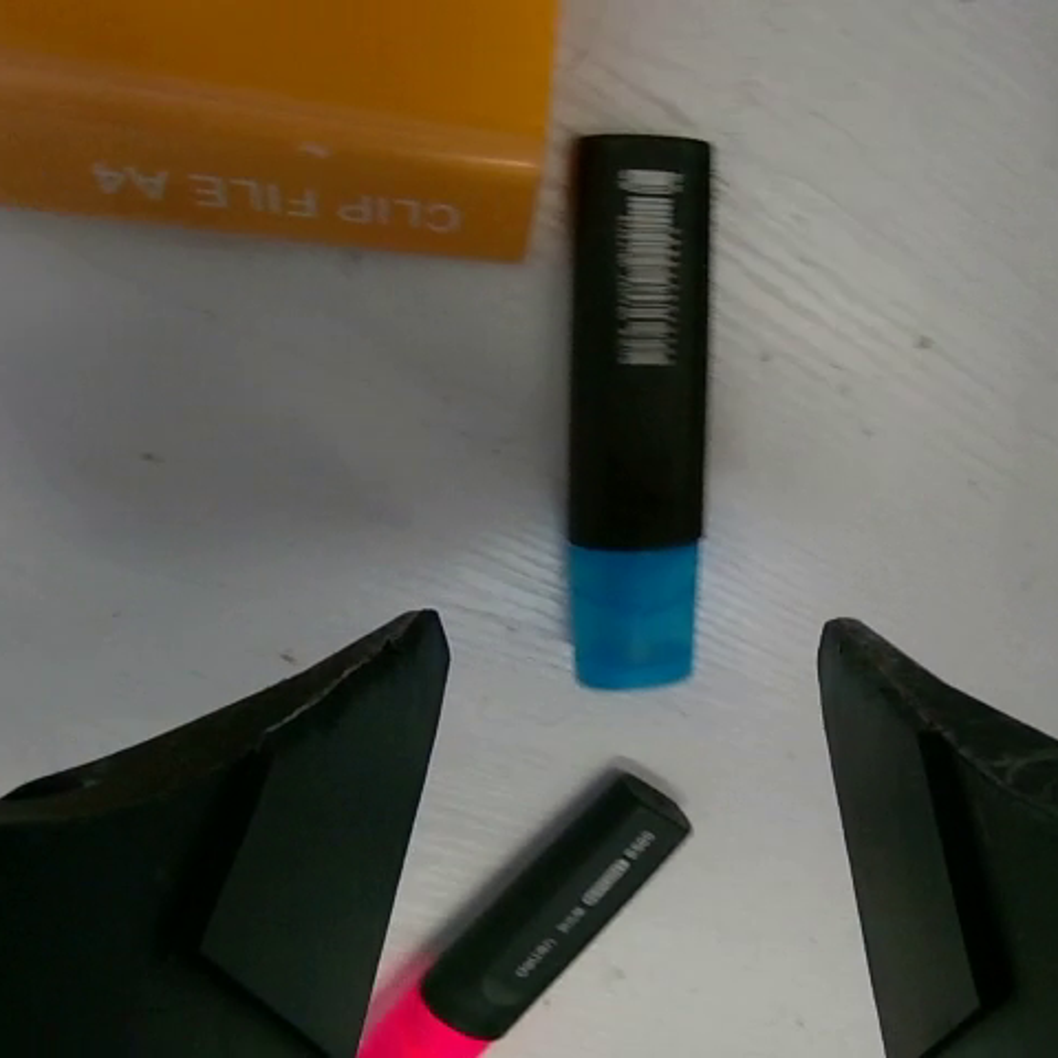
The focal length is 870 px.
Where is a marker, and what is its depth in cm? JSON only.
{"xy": [640, 186], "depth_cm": 14.4}
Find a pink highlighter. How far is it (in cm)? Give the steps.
Location: (488, 979)
Edge pixels: (490, 905), (561, 971)
Span in the image = √((561 - 490)² + (971 - 905)²) = 97 px
True span ≈ 2.4 cm
Distance from the camera = focal length · true span / span in the image = 870 · 2.4 / 97 = 21.5 cm
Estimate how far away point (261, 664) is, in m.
0.176
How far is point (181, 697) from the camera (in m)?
0.175
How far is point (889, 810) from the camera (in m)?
0.103
